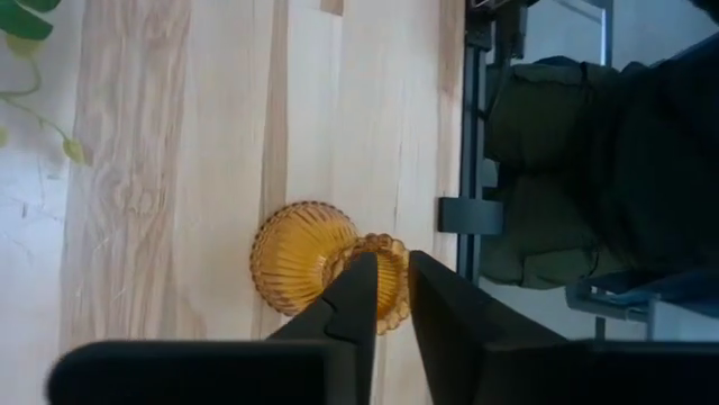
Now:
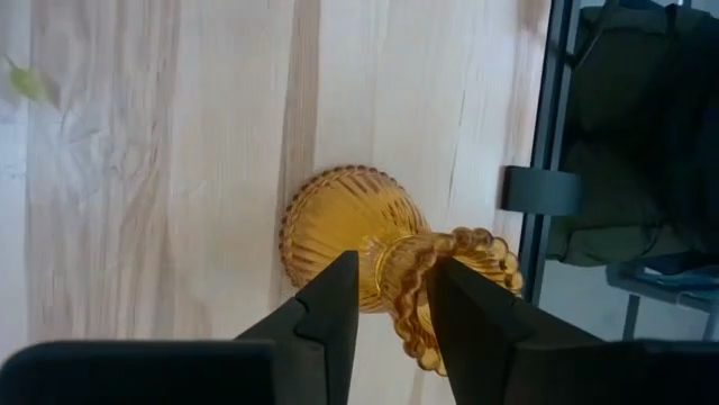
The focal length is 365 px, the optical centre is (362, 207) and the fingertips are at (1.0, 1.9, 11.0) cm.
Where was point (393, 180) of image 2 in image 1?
[340, 211]
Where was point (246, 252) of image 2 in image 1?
[232, 271]
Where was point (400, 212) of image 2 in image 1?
[343, 235]
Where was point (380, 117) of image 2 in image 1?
[336, 163]
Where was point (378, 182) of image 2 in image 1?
[326, 213]
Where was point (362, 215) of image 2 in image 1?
[315, 238]
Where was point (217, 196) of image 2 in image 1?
[210, 229]
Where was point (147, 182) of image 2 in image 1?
[157, 220]
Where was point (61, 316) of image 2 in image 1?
[85, 327]
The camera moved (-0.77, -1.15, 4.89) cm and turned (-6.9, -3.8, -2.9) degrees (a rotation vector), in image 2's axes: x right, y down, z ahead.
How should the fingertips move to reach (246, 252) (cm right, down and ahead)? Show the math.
In image 1: (232, 271)
Lens distortion: small
With the camera's turn undone = (232, 271) rotated by (6.9, 3.8, 2.9) degrees = (258, 220)
Disparity in y = 220 - 252 = -32 px
Pixels from centre = 220 - 207 = 13 px
Depth = (focal length * move down - pixels from centre * move ahead) / disparity = (365 * (-1.15) - 13 * 4.89) / (-32) = (-419.75 - 63.57) / (-32) = -483.32 / (-32) = 15.1 cm
Right of the camera = (x - centre x) * depth / focal length = (246 - 362) * 15.1 / 365 = -4.8 cm
Down from the camera = (y - centre y) * depth / focal length = (252 - 207) * 15.1 / 365 = 1.9 cm
Offset = (right, down, depth) - fingertips = (-4.8, 1.9, 15.1) - (1.0, 1.9, 11.0) = (-5.8, 0.0, 4.1) cm
Is that point where the fingertips would close? no
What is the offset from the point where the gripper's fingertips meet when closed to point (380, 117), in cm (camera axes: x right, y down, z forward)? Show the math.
In image 1: (336, 163)
Lens distortion: small
With the camera's turn undone = (336, 163) rotated by (6.9, 3.8, 2.9) degrees = (363, 117)
Disparity in x = 363 - 380 = -17 px
Pixels from centre = 363 - 362 = 1 px
Depth = (focal length * move right - pixels from centre * move ahead) / disparity = (365 * (-0.77) - 1 * 4.89) / (-17) = (-281.05 - 4.89) / (-17) = -285.94 / (-17) = 16.8 cm
Right of the camera = (x - centre x) * depth / focal length = (380 - 362) * 16.8 / 365 = 0.8 cm
Down from the camera = (y - centre y) * depth / focal length = (117 - 207) * 16.8 / 365 = -4.1 cm
Offset = (right, down, depth) - fingertips = (0.8, -4.1, 16.8) - (1.0, 1.9, 11.0) = (-0.2, -6.0, 5.8) cm
Is that point where the fingertips would close? no
